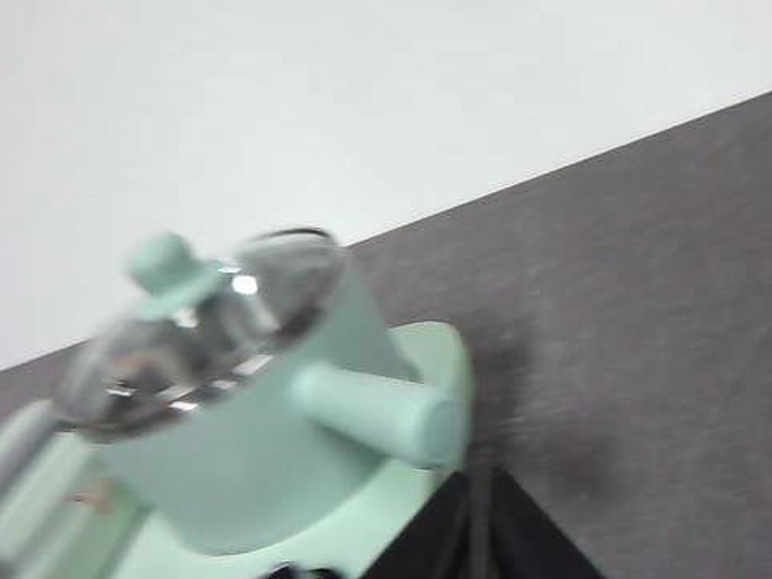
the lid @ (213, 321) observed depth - 34.8 centimeters.
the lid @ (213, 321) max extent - 15.1 centimeters.
